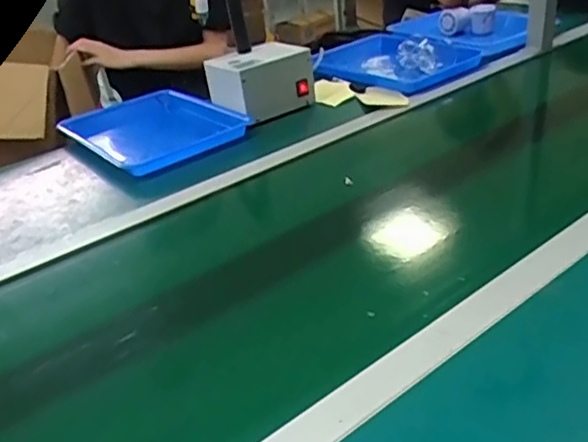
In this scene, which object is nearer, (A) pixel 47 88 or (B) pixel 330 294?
(B) pixel 330 294

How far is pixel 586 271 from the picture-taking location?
1.996ft

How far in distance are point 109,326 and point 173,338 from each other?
0.234 ft

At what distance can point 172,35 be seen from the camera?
4.825 ft

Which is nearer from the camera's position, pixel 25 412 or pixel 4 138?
pixel 25 412

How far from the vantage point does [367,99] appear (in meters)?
1.095

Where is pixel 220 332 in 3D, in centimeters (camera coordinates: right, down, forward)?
(-7.5, 11.4, 60.4)

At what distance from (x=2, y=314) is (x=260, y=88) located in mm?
556

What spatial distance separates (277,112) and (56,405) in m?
0.625

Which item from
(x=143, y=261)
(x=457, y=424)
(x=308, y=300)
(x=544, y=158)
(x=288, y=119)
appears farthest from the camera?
(x=544, y=158)

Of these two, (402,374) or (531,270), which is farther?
(531,270)

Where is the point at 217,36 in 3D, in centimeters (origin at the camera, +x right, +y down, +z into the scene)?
(-18.1, -43.7, 140.3)

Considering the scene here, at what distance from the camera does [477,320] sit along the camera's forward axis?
0.566 m

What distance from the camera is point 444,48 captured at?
112.5 cm

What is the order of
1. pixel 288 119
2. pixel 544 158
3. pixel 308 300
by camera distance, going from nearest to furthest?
1. pixel 308 300
2. pixel 288 119
3. pixel 544 158

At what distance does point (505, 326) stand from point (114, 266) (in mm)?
431

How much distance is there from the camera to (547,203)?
171.1 centimetres

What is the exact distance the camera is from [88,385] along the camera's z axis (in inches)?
23.29

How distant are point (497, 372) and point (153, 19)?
1216mm

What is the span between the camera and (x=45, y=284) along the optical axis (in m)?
0.658

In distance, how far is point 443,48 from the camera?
1.125 metres

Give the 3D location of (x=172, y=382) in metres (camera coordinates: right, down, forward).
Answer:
(-0.123, 0.163, 0.598)

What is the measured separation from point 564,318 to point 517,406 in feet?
0.381
